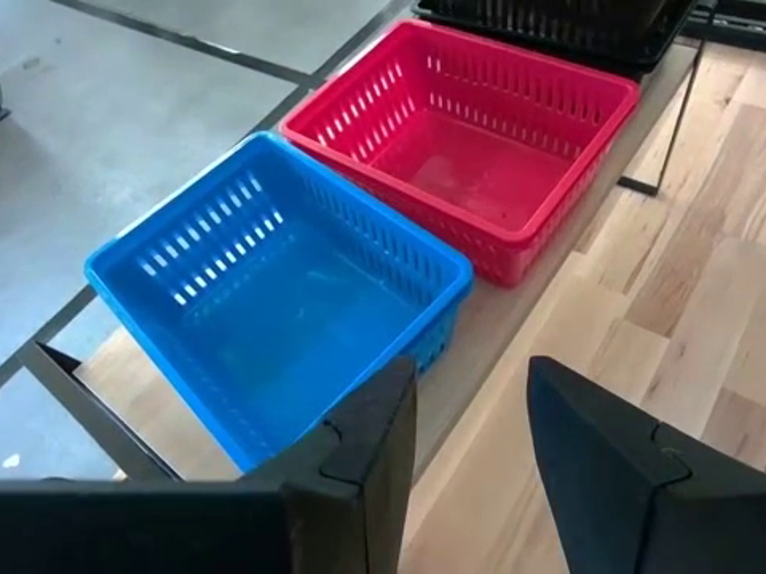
The gripper is lined up with the black basket at (613,34) once it moves 9.2cm right and 9.4cm up.
Projected onto the approach axis, the distance from the fingertips to the black basket at (613,34) comes to 23.2cm.
The axial distance from the jaws to the blue basket at (273,284) is 18.1cm.
Along the tool axis, the red basket at (465,125) sits beyond the tool tip by 26.6cm.
Horizontally, the blue basket at (273,284) is offset from the gripper to the left.
